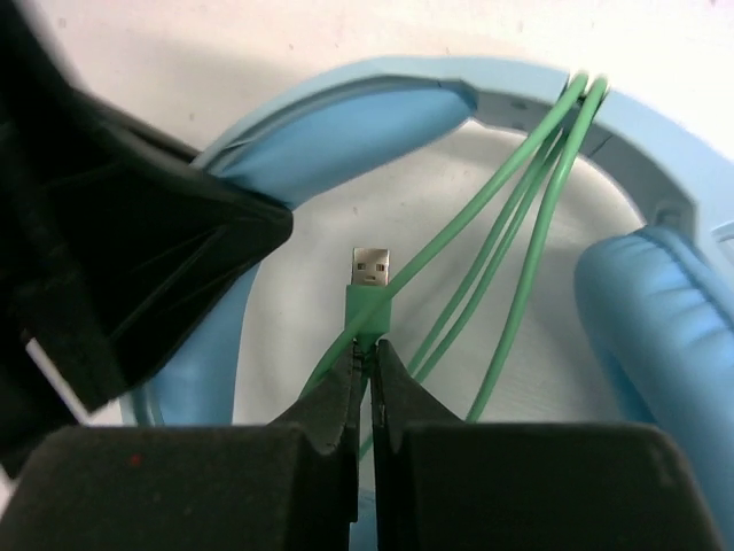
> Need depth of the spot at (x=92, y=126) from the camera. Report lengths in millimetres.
76
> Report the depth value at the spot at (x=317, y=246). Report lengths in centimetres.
20.5
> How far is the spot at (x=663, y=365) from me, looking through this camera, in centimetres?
9.3
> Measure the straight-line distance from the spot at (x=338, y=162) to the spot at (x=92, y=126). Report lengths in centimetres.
6.6
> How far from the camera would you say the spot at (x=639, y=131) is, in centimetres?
10.0
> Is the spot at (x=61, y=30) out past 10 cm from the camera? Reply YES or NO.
YES
